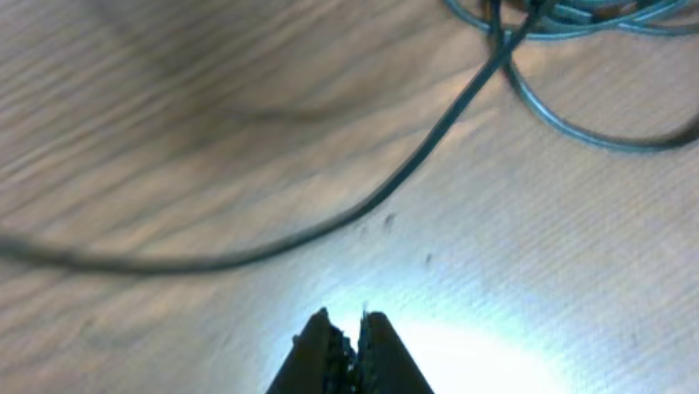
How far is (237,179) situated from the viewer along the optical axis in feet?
0.64

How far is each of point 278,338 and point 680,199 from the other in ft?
0.64

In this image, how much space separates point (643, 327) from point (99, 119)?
263mm

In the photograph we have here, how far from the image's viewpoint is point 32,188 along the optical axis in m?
0.19

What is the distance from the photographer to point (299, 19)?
19.5 cm

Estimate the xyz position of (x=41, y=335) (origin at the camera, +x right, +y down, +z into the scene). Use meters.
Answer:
(-0.132, 0.059, 0.191)

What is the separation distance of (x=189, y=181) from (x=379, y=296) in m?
0.10

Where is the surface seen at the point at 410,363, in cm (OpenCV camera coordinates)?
(1.0, 2.6, 7.2)

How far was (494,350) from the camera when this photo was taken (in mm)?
205

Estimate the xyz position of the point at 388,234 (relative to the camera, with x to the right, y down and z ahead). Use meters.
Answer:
(0.017, 0.017, 0.200)

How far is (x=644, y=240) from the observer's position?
8.19 inches

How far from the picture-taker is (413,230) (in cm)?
20.1

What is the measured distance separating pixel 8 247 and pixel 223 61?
0.12 m

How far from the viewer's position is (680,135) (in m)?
0.21

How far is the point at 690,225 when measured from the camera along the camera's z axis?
0.686ft

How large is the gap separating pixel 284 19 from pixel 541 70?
0.12m

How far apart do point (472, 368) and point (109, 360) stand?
0.16m

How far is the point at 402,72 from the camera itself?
0.651 ft
